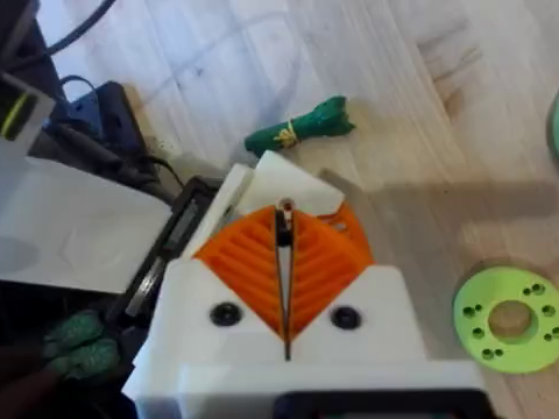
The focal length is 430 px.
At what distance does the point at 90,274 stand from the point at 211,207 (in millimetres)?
70

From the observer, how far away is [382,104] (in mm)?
391

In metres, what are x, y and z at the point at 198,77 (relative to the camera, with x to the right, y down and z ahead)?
(-0.083, -0.137, 0.438)

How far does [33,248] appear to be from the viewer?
0.634 feet

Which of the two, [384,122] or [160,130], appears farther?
[160,130]

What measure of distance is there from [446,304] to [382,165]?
0.454 ft

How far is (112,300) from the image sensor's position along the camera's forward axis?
248mm

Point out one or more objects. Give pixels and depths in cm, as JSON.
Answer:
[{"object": "green vegetable", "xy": [298, 126], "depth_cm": 39.1}]

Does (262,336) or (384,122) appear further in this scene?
(384,122)

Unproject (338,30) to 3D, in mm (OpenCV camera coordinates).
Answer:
(55, -168, 398)

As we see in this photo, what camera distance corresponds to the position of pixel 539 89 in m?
0.357

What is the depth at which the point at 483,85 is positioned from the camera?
1.206ft

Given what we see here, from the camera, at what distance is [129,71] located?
0.458 meters

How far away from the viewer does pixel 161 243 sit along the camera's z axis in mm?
237

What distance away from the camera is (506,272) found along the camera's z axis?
35.5 cm

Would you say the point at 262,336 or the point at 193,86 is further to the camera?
the point at 193,86

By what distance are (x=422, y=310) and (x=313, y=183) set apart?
0.217 metres

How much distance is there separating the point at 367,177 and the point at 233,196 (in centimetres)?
19.8
